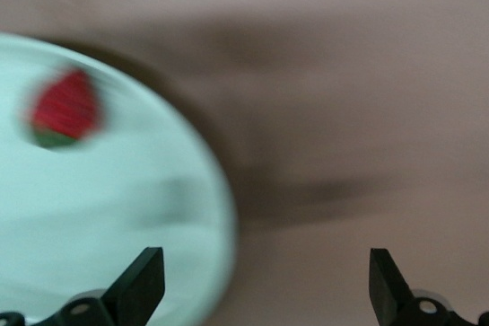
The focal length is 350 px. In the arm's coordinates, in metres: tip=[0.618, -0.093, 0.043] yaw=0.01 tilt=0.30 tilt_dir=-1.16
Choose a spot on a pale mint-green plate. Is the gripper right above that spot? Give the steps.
Pale mint-green plate: at (135, 184)
Going straight down, the gripper lands at: (262, 200)
Gap right in the picture ≈ -0.070 m
Gap up in the picture ≈ 0.019 m
Picture right, in the arm's axes = (cos(yaw), sin(yaw)) = (cos(0.01), sin(0.01)) = (1.000, 0.010)
Picture up, in the arm's axes = (-sin(yaw), cos(yaw)) = (-0.010, 1.000)
Move = gap right * picture right + gap up * picture up = -0.070 * (1.000, 0.010) + 0.019 * (-0.010, 1.000) = (-0.070, 0.018) m
Target = tip + move = (0.618, -0.093) + (-0.070, 0.018) = (0.548, -0.075) m
Distance to move = sqrt((-0.070)^2 + 0.018^2) = 0.072 m
Lined up (within 0.02 m)? 0.072 >= 0.02, so no
